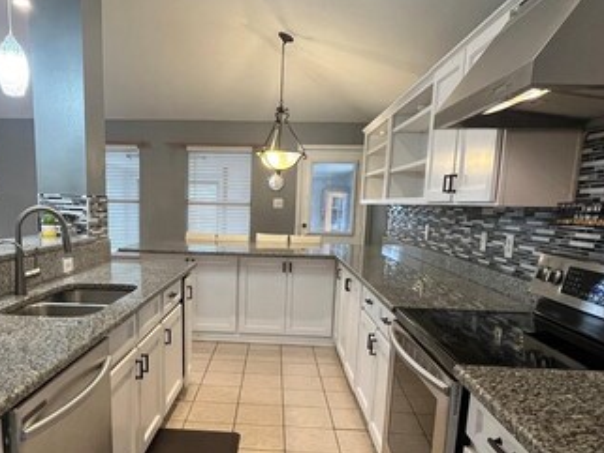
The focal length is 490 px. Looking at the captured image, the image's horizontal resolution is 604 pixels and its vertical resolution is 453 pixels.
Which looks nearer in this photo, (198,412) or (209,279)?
(198,412)

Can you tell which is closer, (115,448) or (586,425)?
(586,425)

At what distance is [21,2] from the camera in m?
4.27

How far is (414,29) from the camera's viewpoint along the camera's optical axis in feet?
12.1

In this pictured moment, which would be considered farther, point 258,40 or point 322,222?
point 322,222

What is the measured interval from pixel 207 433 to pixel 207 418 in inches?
8.2

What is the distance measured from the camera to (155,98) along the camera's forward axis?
19.1ft

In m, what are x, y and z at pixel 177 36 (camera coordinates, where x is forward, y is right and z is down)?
(4.71, -1.18, -1.71)

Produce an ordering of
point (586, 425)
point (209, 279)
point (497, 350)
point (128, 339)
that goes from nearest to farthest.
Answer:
point (586, 425)
point (497, 350)
point (128, 339)
point (209, 279)

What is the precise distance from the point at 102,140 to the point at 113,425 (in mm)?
2143

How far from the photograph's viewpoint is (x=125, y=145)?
6.31m

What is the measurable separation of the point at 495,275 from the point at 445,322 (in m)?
1.09

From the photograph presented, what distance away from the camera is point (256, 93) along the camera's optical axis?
5.79m

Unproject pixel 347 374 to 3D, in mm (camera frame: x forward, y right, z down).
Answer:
(3606, 319, 1123)

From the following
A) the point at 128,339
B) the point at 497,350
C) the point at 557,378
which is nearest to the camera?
the point at 557,378

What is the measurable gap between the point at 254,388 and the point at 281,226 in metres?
3.24

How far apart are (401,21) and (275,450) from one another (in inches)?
114

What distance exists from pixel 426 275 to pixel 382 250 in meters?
1.90

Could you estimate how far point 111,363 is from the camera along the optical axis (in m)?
1.72

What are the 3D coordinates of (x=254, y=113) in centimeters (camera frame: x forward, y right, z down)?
(626, -62, -134)

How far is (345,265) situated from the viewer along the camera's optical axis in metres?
3.90

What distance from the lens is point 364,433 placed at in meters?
2.87

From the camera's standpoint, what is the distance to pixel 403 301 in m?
2.35
